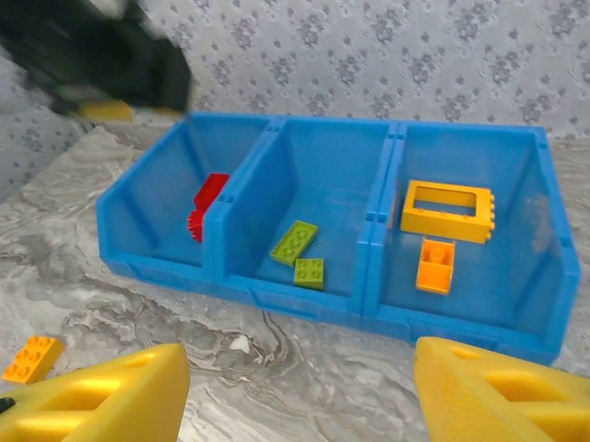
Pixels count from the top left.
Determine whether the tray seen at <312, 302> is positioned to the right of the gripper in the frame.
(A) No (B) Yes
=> B
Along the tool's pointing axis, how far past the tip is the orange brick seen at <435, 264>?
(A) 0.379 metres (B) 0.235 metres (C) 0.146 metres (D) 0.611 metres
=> B
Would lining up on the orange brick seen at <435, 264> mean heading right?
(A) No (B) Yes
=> B
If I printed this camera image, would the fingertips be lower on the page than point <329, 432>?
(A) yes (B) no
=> B
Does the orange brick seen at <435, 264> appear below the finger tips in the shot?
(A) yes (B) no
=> B
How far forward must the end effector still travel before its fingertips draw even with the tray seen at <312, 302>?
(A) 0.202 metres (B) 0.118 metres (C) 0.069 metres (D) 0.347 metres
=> A
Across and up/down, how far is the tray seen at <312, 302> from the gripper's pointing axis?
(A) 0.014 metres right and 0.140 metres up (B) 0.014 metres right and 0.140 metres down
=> B
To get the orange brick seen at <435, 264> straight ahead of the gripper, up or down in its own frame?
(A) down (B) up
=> A
